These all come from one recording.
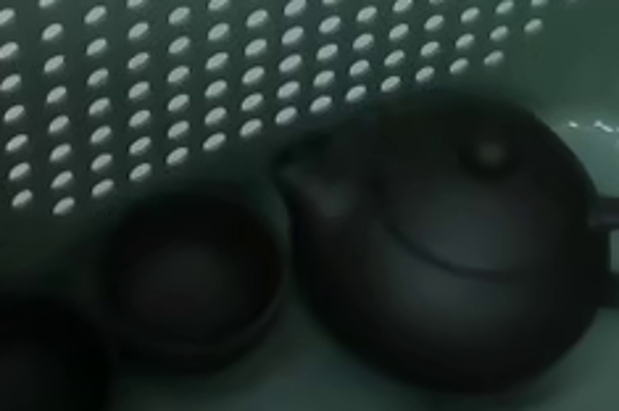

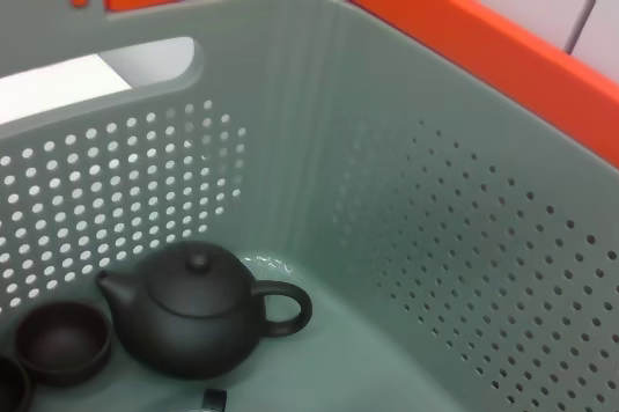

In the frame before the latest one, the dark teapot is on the right.
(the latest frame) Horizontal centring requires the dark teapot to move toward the right.
